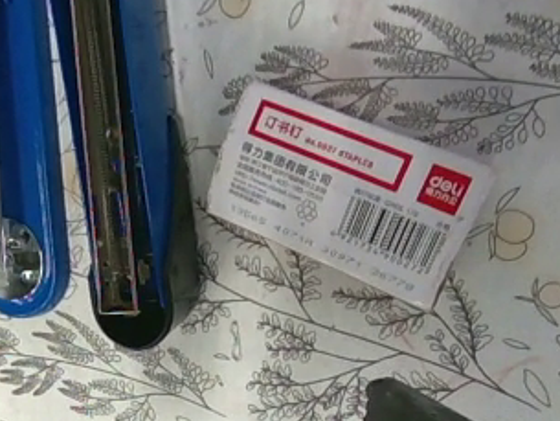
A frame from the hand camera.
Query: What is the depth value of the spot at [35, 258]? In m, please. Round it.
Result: approx. 0.23 m
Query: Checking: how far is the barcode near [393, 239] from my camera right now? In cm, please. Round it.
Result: approx. 19 cm
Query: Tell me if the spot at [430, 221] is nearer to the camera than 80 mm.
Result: no
